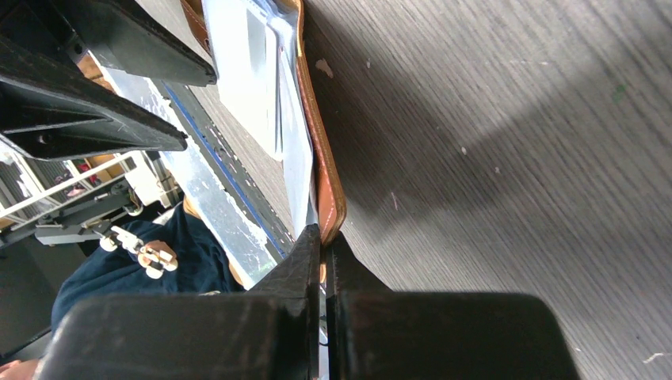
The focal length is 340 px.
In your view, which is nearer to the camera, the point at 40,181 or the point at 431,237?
the point at 431,237

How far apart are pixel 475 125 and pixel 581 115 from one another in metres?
0.027

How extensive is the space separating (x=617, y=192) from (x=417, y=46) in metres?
0.064

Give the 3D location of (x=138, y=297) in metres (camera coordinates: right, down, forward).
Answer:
(-0.019, 0.010, 0.034)

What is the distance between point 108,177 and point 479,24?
4.074m

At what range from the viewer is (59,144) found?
18.0 centimetres

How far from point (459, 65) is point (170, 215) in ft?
3.905

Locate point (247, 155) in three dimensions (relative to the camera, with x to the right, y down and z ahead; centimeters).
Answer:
(-7.1, -3.3, 28.8)

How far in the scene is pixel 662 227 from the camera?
0.248 feet

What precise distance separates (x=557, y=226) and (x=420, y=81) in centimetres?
5.8

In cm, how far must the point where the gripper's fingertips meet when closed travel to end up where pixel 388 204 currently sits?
3.3

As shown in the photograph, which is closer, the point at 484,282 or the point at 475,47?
the point at 475,47

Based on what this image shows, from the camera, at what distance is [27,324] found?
129.20 inches

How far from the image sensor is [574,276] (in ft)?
0.330

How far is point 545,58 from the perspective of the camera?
0.248 feet

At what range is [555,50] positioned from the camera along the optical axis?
7.3 centimetres

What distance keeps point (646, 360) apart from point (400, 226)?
0.092m

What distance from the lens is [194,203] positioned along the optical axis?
76.3cm

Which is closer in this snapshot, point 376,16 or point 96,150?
point 376,16

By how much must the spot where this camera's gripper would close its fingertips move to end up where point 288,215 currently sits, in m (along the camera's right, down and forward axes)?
(-0.033, 0.000, 0.141)

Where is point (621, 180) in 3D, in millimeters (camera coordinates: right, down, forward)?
(66, -3, 77)

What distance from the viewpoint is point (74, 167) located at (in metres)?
3.235

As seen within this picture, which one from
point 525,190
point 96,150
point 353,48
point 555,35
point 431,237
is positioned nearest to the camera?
point 555,35

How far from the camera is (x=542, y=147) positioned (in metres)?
0.087

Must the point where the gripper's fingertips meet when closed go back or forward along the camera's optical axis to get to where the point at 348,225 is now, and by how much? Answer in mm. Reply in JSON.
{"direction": "forward", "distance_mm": 56}

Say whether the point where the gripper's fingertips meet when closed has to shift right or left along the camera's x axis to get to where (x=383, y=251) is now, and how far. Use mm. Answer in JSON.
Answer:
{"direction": "right", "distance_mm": 31}

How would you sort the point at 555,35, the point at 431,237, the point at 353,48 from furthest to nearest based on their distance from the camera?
the point at 431,237 → the point at 353,48 → the point at 555,35
